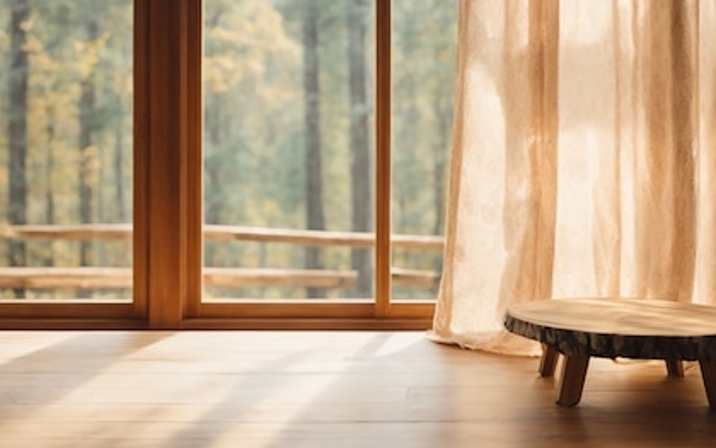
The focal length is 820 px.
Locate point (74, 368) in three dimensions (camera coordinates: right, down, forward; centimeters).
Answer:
(-79, 40, 228)

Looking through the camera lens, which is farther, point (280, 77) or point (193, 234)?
point (280, 77)

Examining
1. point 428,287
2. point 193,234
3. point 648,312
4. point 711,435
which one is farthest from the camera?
point 428,287

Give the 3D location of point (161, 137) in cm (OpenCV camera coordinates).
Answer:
(-68, -30, 281)

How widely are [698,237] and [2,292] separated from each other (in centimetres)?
371

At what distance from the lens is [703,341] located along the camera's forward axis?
1830 millimetres

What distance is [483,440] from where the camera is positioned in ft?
5.62

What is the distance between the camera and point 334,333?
9.33 ft

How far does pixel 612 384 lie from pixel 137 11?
1.94 m

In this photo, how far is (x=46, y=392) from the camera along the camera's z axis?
2028mm

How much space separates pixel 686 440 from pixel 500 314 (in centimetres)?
88

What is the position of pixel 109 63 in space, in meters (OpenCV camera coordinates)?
(-1.55, -1.00, 5.03)

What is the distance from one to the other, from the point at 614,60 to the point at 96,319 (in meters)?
1.93

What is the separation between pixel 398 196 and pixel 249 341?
2593 mm

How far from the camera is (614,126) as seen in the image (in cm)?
252

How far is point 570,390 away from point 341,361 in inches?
27.8

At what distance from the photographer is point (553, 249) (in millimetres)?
2527

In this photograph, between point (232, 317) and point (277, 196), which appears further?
point (277, 196)

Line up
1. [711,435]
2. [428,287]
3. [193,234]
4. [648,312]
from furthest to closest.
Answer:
1. [428,287]
2. [193,234]
3. [648,312]
4. [711,435]

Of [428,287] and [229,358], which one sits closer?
[229,358]

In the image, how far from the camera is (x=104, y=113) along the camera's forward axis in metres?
4.83

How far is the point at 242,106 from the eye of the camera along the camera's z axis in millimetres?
5227

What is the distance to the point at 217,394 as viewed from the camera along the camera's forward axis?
204 cm
